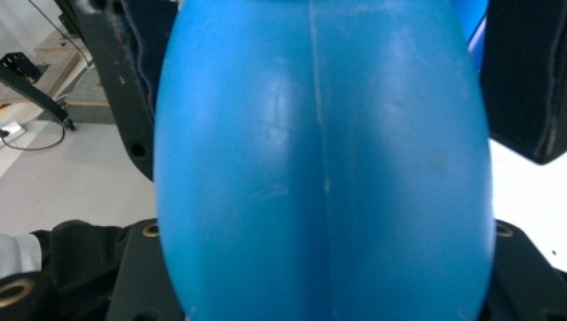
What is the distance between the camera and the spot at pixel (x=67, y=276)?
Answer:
33.5 cm.
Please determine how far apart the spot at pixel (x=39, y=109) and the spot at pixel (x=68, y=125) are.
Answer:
27.0 cm.
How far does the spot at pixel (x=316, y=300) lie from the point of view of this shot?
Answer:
5.0 cm.
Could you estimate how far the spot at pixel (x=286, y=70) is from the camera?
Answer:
4.7 cm.
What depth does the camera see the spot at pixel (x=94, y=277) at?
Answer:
33.2 cm.
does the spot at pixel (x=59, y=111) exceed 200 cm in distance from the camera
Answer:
No.
